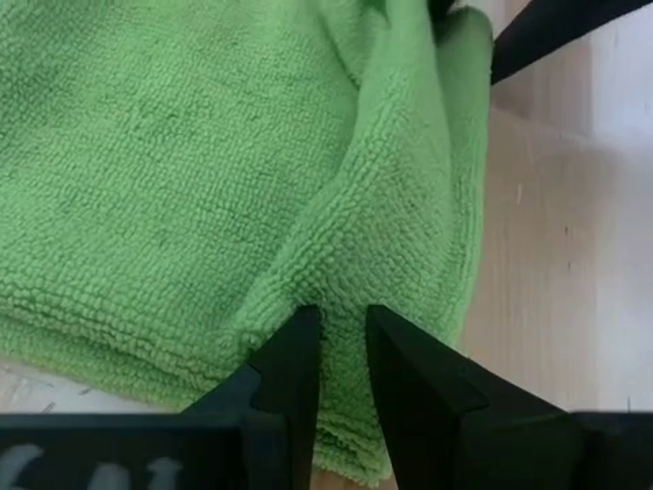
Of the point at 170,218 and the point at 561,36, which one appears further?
the point at 561,36

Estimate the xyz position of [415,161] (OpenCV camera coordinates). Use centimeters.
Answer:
(2.5, -2.3, 12.6)

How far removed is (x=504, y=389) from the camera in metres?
0.065

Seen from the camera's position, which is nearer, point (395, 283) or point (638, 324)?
point (395, 283)

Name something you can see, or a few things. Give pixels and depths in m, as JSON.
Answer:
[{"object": "green towel", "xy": [158, 191], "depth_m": 0.122}]

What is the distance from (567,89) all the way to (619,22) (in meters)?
0.052

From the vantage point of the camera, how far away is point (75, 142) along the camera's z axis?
0.122 meters

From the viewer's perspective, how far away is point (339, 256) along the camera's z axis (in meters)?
0.109

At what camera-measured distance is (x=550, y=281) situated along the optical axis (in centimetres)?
14.7

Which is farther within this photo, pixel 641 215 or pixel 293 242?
pixel 641 215

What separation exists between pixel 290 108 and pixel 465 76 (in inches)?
2.49

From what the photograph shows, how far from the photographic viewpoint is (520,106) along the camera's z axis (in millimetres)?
175

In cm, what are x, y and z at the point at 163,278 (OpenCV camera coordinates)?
(-4.3, 0.9, 11.3)

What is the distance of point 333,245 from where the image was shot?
109 millimetres

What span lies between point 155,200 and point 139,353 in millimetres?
42

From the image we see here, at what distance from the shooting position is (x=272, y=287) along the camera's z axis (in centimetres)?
10.9

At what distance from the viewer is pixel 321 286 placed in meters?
0.107

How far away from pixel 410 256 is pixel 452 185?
1.34 inches
